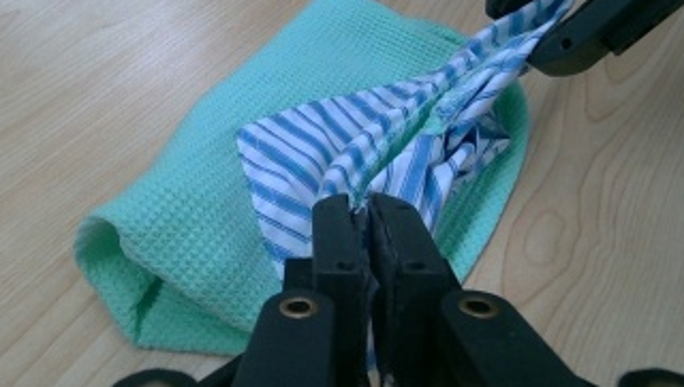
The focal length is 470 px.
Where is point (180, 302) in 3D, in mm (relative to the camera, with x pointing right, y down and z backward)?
(-54, 36, -149)

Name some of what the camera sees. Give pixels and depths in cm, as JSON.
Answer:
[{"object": "striped cloth", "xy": [362, 152], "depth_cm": 16.3}, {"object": "green towel", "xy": [212, 217], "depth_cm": 14.8}]

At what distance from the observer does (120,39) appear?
0.226 meters

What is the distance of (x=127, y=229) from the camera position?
135mm

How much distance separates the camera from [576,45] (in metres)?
0.140

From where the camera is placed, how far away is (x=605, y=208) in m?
0.179

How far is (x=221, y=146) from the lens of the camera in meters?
0.164

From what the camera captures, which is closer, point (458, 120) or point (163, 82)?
point (458, 120)

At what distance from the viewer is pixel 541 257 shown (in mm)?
167

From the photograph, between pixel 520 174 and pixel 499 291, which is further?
pixel 520 174

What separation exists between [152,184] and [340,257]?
3.47 inches

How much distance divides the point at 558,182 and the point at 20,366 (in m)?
0.201

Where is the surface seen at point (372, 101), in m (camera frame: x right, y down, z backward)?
(0.012, -0.036, -0.185)

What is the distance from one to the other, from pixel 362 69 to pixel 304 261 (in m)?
0.130

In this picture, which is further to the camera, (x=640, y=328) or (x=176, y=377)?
(x=640, y=328)

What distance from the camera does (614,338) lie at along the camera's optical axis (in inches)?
5.97

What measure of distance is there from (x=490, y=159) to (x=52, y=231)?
16.8 cm

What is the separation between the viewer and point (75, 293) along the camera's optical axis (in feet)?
0.501
